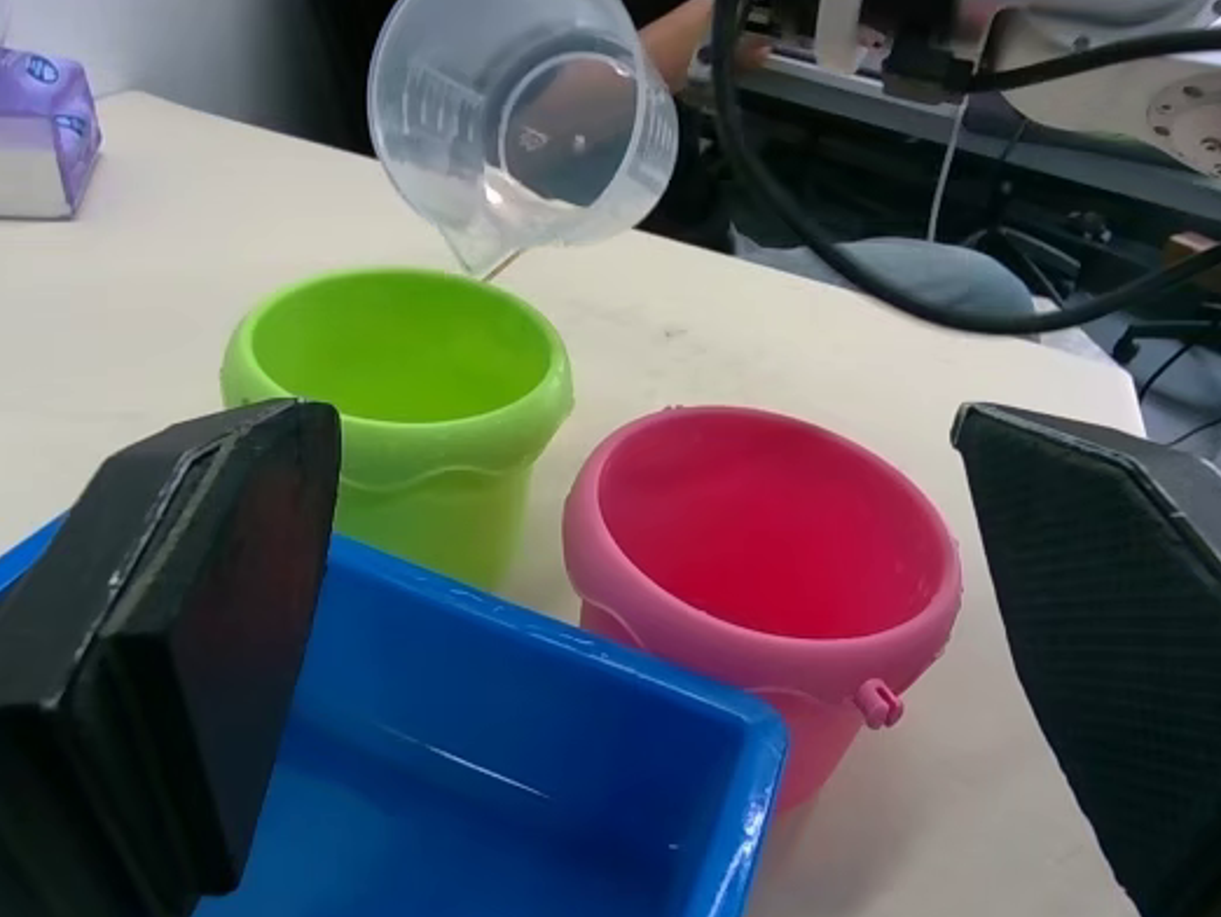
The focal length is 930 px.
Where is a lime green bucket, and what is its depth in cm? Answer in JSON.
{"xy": [431, 490], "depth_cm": 27.3}
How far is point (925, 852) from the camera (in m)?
0.267
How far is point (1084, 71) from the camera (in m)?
0.258
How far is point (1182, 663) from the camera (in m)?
0.064
